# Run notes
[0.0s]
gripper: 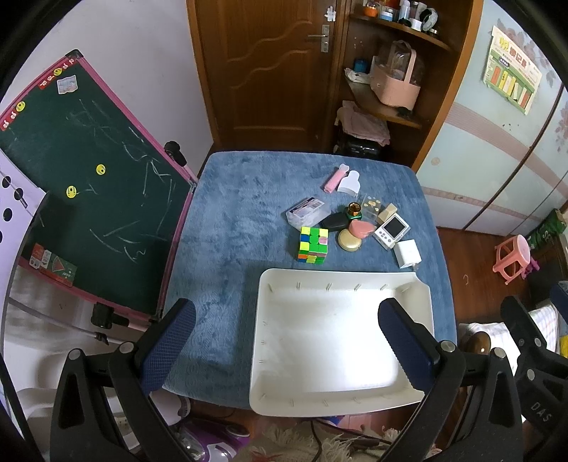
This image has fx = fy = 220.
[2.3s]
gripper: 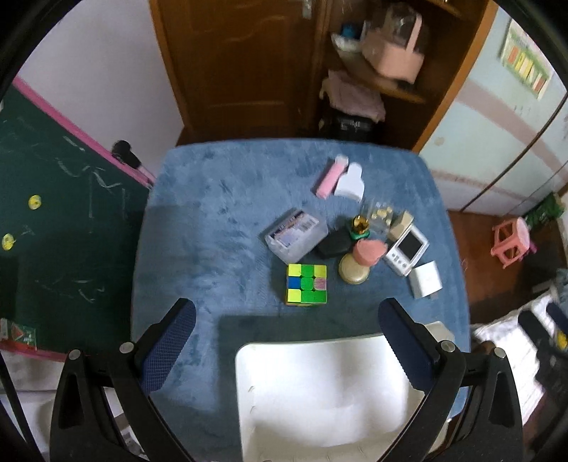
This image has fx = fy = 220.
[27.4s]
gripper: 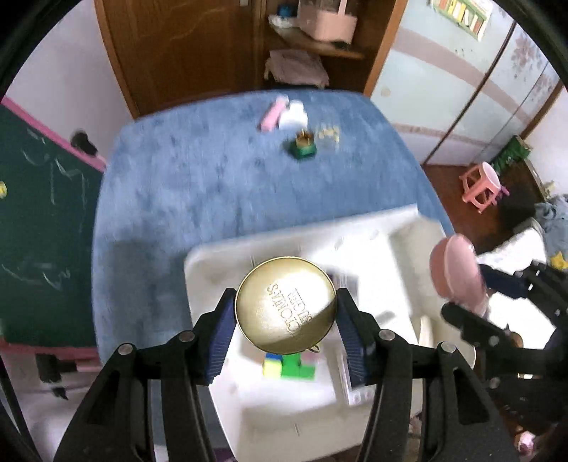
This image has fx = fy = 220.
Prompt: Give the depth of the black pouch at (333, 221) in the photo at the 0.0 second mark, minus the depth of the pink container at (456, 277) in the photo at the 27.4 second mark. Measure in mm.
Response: 368 millimetres

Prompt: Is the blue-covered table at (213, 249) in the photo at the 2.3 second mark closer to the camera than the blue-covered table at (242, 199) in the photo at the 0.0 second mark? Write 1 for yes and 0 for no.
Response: 1

